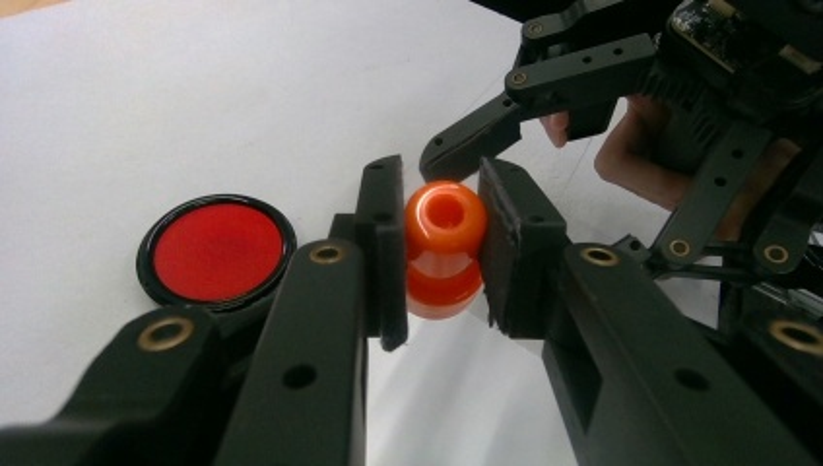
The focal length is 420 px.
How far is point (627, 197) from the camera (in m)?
0.294
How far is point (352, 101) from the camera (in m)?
0.304
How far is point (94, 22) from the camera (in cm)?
30.5
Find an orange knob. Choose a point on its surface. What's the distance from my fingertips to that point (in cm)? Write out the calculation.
Where the fingertips would meet: at (430, 214), depth ≈ 10.8 cm
Orange knob: at (443, 208), depth ≈ 10.6 cm
Ahead = object depth - fingertip depth = 10.6 - 10.8 = -0.2 cm
Right of the fingertips ≈ 0.3 cm
Down from the fingertips ≈ -0.2 cm
Total distance = sqrt(ahead^2 + right^2 + down^2) = sqrt((-0.2)^2 + 0.3^2 + (-0.2)^2) = 0.4 cm
